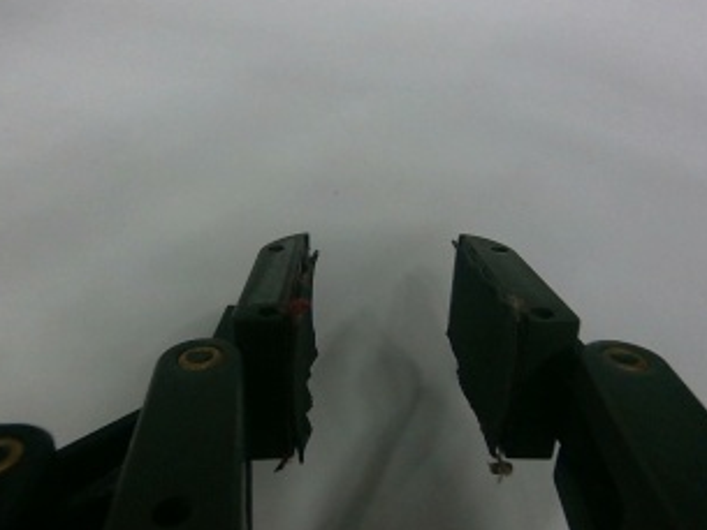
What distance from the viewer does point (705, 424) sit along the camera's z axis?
5.8 centimetres

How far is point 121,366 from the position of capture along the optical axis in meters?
0.11

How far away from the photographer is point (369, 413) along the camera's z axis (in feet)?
0.37

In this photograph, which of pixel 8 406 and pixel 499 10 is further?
pixel 499 10

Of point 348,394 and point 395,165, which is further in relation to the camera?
point 395,165

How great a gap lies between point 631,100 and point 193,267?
17.0 cm

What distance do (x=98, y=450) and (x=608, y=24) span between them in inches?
9.68

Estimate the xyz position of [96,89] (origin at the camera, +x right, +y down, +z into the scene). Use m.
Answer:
(-0.082, -0.056, 0.156)

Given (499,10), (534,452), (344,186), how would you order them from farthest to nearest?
(499,10) → (344,186) → (534,452)

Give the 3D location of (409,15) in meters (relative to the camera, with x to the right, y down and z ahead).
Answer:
(0.022, -0.100, 0.201)

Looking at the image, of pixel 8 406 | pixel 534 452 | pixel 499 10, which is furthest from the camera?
pixel 499 10

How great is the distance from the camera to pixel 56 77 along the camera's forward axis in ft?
0.51

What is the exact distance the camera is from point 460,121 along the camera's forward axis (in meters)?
0.17

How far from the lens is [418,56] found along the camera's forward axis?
0.19m

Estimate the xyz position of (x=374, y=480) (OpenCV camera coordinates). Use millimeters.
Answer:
(4, 45, 106)

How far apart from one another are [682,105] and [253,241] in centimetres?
17.1

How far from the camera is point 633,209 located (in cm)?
16.0

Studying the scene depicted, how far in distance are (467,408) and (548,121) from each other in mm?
111

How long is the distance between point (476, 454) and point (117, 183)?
116mm

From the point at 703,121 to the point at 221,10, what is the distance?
7.27 inches

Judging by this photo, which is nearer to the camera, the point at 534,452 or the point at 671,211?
the point at 534,452

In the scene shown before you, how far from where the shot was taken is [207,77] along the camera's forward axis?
0.544 feet

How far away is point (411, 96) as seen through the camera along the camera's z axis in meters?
0.17
